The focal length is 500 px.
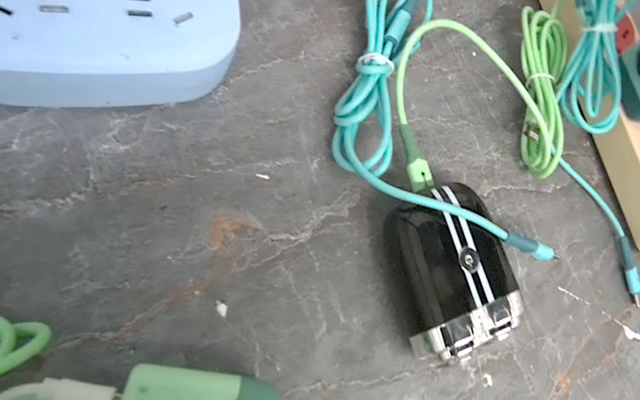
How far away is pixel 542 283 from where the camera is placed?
0.260m

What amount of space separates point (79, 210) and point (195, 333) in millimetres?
58

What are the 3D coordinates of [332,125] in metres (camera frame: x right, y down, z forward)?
(0.008, -0.034, 0.245)

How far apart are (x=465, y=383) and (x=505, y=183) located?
10.2 cm

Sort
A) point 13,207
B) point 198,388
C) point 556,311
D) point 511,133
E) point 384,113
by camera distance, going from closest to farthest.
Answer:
point 198,388
point 13,207
point 384,113
point 556,311
point 511,133

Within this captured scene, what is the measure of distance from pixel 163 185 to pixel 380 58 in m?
0.109

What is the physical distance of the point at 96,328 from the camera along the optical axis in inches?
7.70

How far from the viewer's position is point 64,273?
197mm

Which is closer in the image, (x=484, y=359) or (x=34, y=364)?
(x=34, y=364)

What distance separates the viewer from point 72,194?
0.204 meters

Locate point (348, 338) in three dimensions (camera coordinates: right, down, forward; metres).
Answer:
(0.014, 0.054, 0.221)

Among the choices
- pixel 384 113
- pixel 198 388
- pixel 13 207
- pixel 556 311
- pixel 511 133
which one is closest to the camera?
pixel 198 388

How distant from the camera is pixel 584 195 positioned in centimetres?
28.8

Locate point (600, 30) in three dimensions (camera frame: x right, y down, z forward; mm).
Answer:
(153, -87, 243)

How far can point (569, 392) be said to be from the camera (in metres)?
0.247

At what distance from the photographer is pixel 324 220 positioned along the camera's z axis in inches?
9.11

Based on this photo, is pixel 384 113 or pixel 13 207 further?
pixel 384 113

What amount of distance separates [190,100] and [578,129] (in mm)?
234

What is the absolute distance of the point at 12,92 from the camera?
19.4cm

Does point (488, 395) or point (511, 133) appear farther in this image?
point (511, 133)

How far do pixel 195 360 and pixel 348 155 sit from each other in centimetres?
9.3

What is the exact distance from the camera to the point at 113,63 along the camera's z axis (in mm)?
189

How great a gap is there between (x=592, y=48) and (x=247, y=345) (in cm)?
22.3
